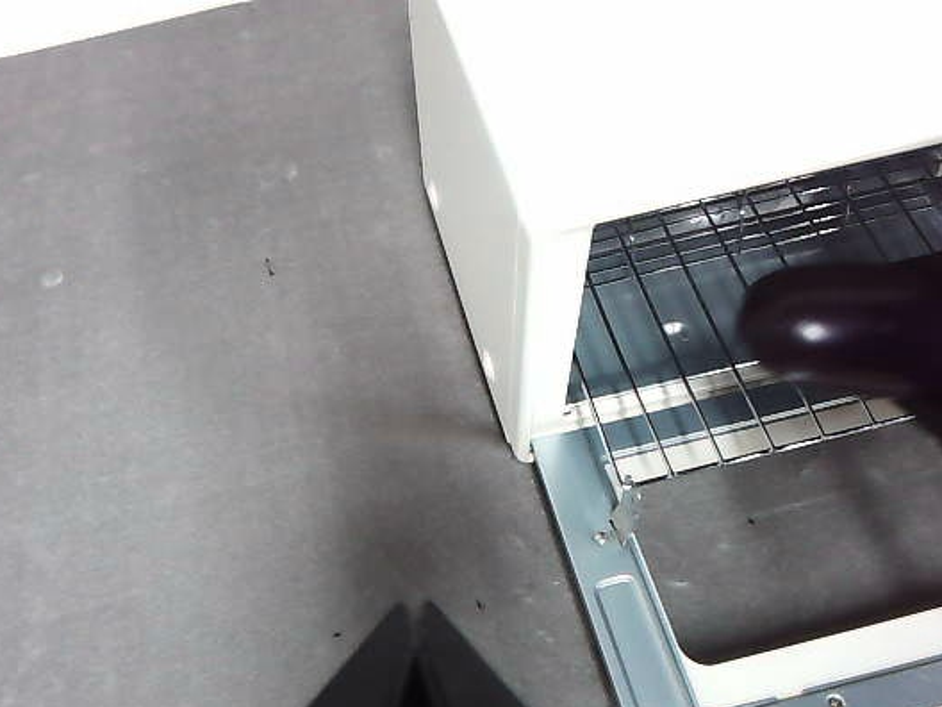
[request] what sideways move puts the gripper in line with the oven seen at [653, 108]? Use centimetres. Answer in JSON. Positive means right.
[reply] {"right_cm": 7.9}
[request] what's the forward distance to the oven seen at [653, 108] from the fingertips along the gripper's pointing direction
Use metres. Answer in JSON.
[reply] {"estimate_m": 0.192}
